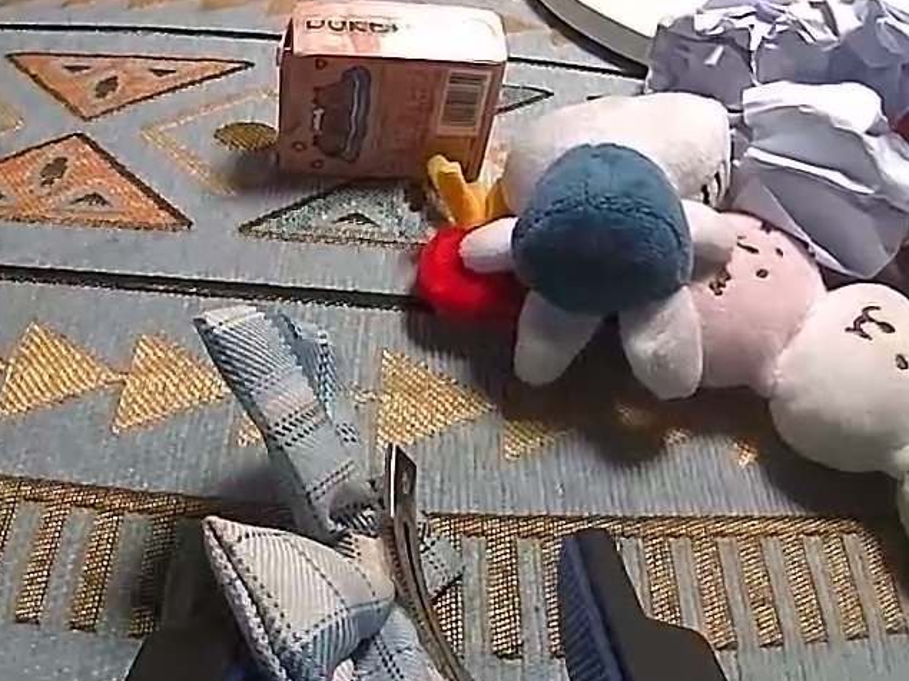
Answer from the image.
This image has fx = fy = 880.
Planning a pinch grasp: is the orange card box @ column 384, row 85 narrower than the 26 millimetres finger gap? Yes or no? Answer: no
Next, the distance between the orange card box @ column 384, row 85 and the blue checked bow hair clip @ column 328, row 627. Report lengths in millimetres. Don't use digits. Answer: one hundred fifty-seven millimetres
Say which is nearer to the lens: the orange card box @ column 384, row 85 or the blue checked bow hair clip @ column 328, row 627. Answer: the blue checked bow hair clip
